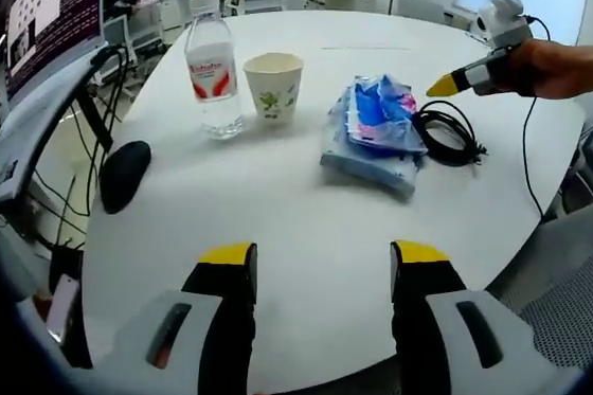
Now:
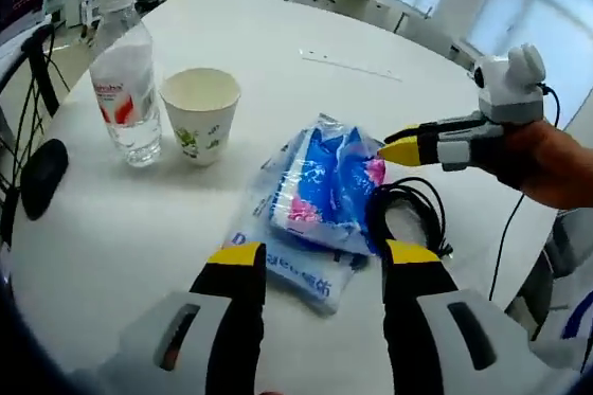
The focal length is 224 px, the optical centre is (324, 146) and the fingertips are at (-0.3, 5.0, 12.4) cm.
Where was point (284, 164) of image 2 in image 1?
[343, 109]
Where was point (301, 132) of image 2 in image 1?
[347, 89]
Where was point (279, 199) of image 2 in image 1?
[348, 127]
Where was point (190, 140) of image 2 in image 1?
[273, 101]
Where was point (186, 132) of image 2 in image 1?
[270, 94]
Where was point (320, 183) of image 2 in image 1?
[373, 114]
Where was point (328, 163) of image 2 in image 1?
[374, 102]
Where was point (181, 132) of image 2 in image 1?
[265, 96]
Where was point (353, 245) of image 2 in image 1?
[411, 144]
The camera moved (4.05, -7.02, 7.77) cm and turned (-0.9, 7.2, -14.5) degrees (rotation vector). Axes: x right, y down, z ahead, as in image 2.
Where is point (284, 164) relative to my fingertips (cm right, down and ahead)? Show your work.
Match in image 1: (343, 109)
Lens distortion: small
With the camera's turn undone = (343, 109) rotated by (0.9, -7.2, 14.5) degrees = (324, 108)
Shift in y = 108 - 164 = -56 px
Pixels from centre = 108 - 146 = -38 px
Depth = (focal length * move down - pixels from centre * move ahead) / shift = (224 * (-7.02) - (-38) * 7.77) / (-56) = (-1572.48 - (-295.26)) / (-56) = -1277.22 / (-56) = 22.8 cm
Right of the camera = (x - centre x) * depth / focal length = (284 - 324) * 22.8 / 224 = -4.1 cm
Down from the camera = (y - centre y) * depth / focal length = (164 - 146) * 22.8 / 224 = 1.8 cm
Offset = (right, down, depth) - fingertips = (-4.1, 1.8, 22.8) - (-0.3, 5.0, 12.4) = (-3.8, -3.2, 10.4) cm
Would the fingertips close on that exact spot? no
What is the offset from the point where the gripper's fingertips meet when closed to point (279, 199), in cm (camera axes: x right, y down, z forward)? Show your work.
Match in image 1: (348, 127)
Lens distortion: small
With the camera's turn undone = (348, 127) rotated by (0.9, -7.2, 14.5) degrees = (324, 127)
Shift in y = 127 - 199 = -72 px
Pixels from centre = 127 - 146 = -19 px
Depth = (focal length * move down - pixels from centre * move ahead) / shift = (224 * (-7.02) - (-19) * 7.77) / (-72) = (-1572.48 - (-147.63)) / (-72) = -1424.85 / (-72) = 19.8 cm
Right of the camera ≈ -4.1 cm
Down from the camera ≈ 4.8 cm
Offset = (right, down, depth) - fingertips = (-4.1, 4.8, 19.8) - (-0.3, 5.0, 12.4) = (-3.8, -0.2, 7.4) cm
Would the fingertips close on that exact spot? no
